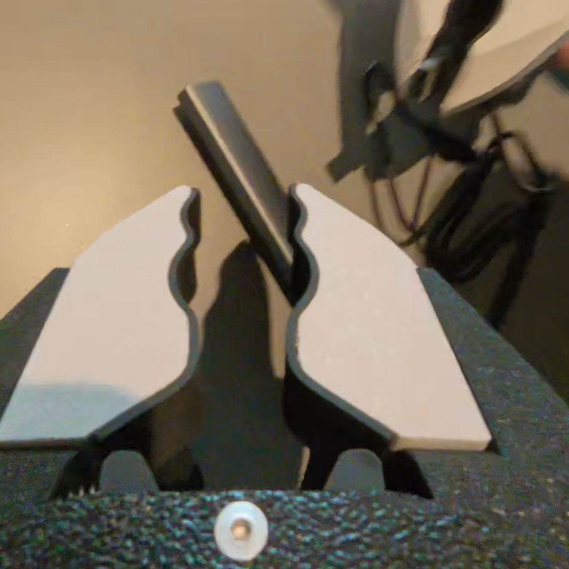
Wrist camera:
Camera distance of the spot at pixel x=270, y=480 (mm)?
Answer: 173 millimetres
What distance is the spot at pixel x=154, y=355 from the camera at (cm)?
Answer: 7 centimetres
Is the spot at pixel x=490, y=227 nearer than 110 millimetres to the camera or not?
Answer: no
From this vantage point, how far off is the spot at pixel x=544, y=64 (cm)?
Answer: 29 centimetres
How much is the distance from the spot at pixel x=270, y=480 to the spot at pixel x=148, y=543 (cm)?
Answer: 13 centimetres
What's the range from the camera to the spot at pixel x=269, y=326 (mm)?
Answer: 179 millimetres
